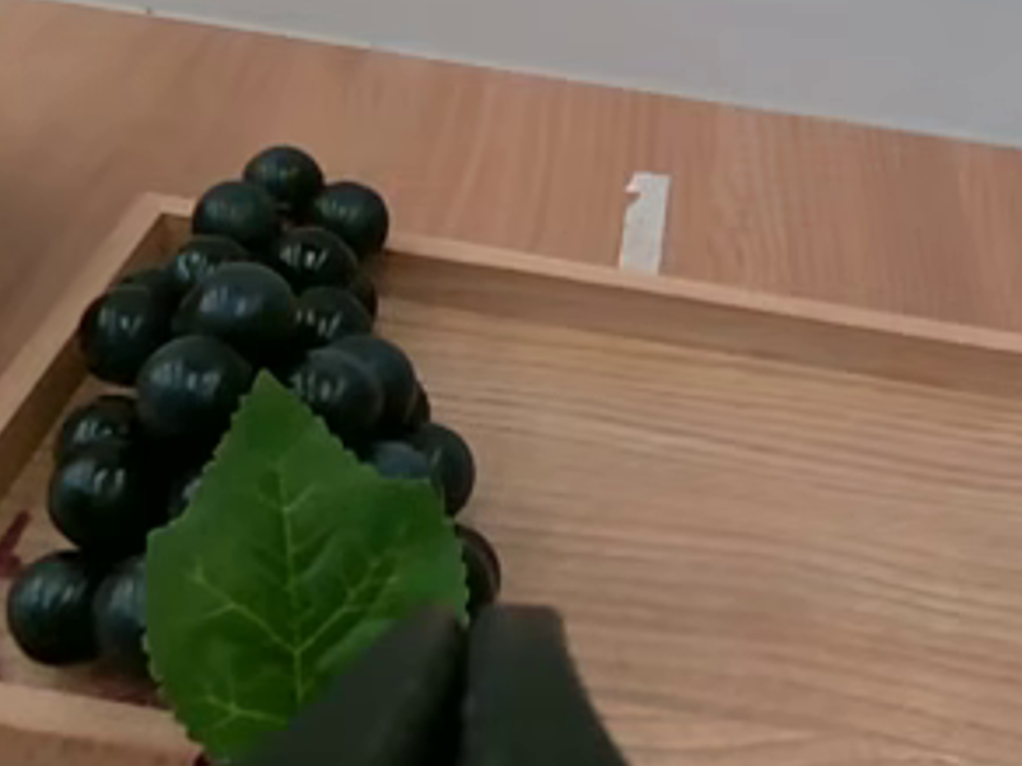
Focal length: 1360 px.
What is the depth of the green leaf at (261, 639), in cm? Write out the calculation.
True size ≈ 5.0 cm
Endpoints: (192, 741), (376, 472)
Size in pixels = √((376 − 192)² + (741 − 472)²) = 326 px
Distance = focal length × true size / size in pixels = 1360 × 5.0 / 326 = 20.9 cm
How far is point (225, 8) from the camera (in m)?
0.49
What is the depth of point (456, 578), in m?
0.23
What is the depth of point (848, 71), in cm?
47.9
